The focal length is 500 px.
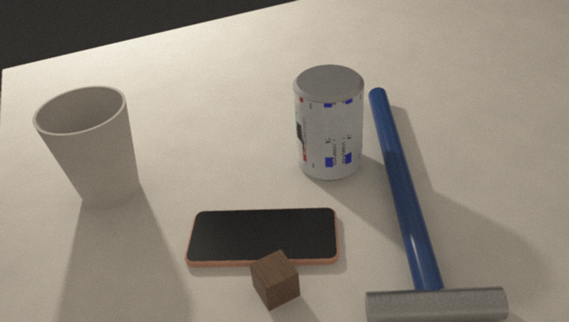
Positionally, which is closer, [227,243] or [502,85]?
[227,243]

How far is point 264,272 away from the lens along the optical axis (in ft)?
1.403

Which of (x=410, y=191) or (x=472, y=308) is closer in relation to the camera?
(x=472, y=308)

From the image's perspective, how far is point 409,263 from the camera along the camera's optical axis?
1.457ft

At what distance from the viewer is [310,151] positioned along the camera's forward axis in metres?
0.539

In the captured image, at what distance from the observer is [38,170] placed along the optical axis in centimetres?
61.4

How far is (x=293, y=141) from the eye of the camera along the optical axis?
2.043ft

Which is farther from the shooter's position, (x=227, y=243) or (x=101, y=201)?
(x=101, y=201)

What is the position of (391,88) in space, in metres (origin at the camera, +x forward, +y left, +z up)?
(0.703, -0.150, 0.101)

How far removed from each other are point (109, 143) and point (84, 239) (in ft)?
0.349

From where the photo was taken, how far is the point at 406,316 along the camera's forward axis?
1.314ft

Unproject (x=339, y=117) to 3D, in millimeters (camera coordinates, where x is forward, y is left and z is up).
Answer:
(504, -56, 44)

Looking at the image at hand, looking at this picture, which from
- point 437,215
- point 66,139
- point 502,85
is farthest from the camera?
point 502,85

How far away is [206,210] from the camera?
52.5 cm

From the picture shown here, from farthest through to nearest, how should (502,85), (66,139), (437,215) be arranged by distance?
(502,85), (437,215), (66,139)

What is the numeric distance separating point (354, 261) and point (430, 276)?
7.6 cm

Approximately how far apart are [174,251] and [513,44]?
0.609 metres

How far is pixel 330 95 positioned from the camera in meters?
0.494

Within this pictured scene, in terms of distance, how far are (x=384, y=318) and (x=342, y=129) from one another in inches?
7.71

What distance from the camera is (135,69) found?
0.804 m

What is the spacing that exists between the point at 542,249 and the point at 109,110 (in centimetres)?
46.2

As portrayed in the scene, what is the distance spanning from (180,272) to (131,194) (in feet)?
0.423

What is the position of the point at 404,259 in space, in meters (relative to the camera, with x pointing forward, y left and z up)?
(0.467, -0.112, -0.092)
